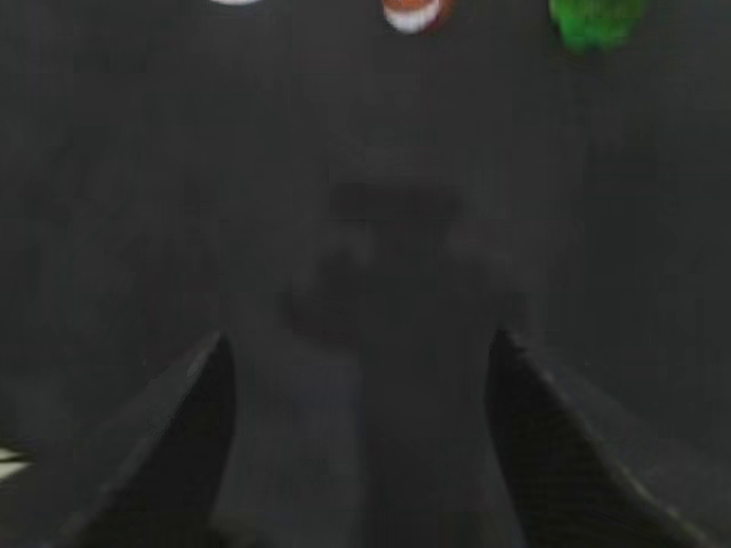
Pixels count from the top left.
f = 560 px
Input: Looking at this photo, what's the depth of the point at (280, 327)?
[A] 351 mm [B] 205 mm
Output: A
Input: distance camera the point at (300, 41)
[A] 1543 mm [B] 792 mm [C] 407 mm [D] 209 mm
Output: C
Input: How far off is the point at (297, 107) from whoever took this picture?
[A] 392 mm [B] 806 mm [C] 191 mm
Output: A
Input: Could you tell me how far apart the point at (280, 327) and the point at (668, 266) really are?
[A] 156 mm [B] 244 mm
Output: B
